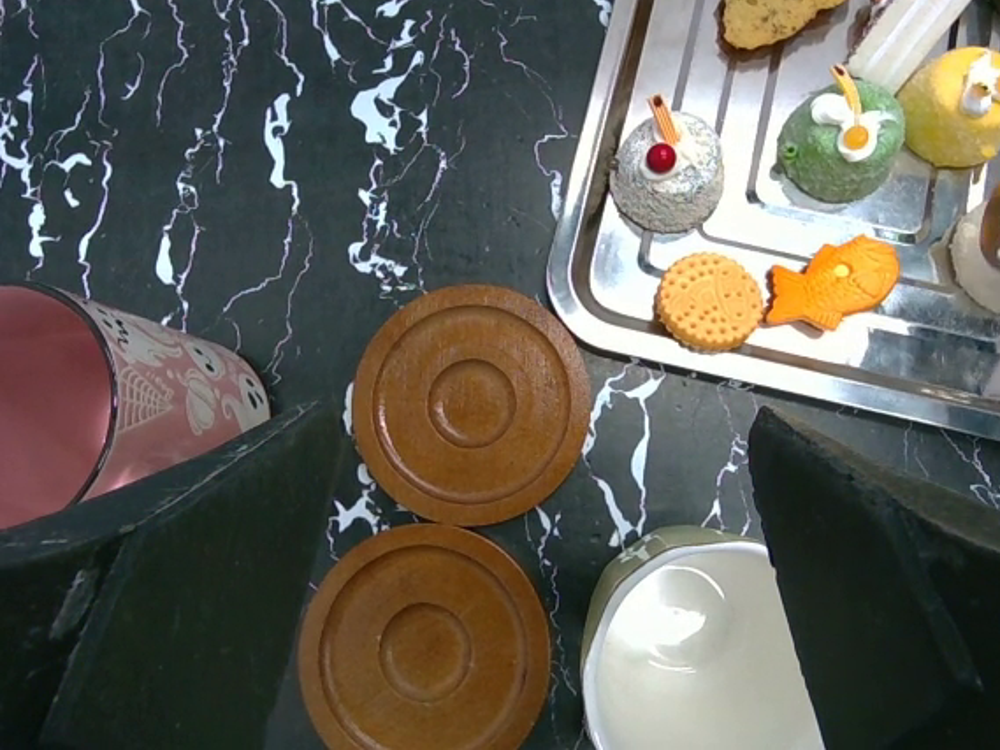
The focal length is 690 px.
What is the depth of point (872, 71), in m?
0.329
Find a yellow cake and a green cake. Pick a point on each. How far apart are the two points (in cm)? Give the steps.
Yellow cake: pixel (962, 100), depth: about 30.8 cm
Green cake: pixel (837, 148), depth: about 30.5 cm
Difference across the image: about 6.3 cm
Depth difference = 30.8 - 30.5 = 0.3 cm
Straight-line distance = sqrt(difference across the image^2 + depth difference^2) = sqrt(6.3^2 + 0.3^2) = 6.3 cm
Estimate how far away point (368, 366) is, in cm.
31.7
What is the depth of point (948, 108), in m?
0.313
